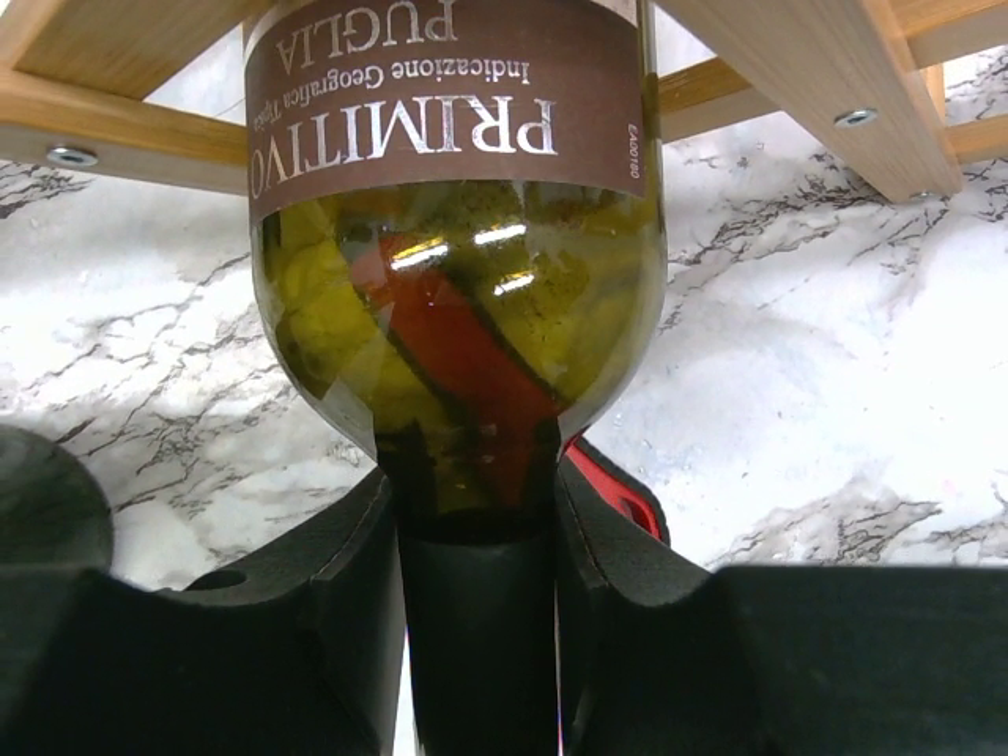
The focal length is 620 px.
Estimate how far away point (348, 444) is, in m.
0.201
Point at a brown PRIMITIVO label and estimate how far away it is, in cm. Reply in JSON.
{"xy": [372, 93], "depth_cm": 7.9}
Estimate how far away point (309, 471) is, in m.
0.200
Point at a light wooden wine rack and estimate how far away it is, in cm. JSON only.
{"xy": [852, 66], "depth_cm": 9.6}
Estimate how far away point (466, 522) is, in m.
0.104
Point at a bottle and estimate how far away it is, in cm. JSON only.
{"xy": [457, 169], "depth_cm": 7.9}
